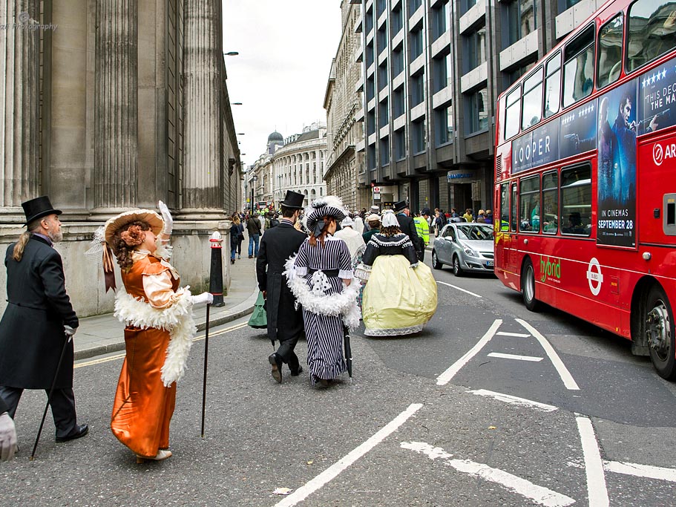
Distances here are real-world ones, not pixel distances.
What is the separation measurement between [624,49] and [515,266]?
579cm

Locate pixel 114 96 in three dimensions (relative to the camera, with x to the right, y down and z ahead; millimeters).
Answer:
(-4299, -3013, 12378)

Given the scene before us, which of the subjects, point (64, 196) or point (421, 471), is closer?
point (421, 471)

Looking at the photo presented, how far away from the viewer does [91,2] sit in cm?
1263

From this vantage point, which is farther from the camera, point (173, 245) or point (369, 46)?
point (369, 46)

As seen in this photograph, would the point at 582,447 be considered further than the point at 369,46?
No

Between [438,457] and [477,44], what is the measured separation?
33766 millimetres

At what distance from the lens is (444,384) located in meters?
6.48

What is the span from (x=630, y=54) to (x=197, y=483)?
6.58 meters

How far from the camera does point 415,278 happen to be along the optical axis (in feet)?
30.3

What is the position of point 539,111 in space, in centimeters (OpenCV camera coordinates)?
(350, -247, 1119)

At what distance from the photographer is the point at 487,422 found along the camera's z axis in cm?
520

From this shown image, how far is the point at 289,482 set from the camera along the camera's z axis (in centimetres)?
403

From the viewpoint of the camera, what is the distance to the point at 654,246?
6.62 meters

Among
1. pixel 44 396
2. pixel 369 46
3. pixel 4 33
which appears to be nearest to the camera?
pixel 44 396

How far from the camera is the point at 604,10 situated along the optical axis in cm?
860

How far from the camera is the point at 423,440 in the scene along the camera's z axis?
15.7 feet

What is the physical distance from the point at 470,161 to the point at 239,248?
14865 mm

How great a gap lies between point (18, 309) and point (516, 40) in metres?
29.8

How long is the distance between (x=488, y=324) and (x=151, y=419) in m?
7.06

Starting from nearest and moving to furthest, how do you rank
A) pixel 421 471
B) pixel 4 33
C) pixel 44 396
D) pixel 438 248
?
pixel 421 471 < pixel 44 396 < pixel 4 33 < pixel 438 248

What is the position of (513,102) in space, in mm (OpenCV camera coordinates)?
(3564, -3080, 13084)

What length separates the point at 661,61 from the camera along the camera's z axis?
655 centimetres
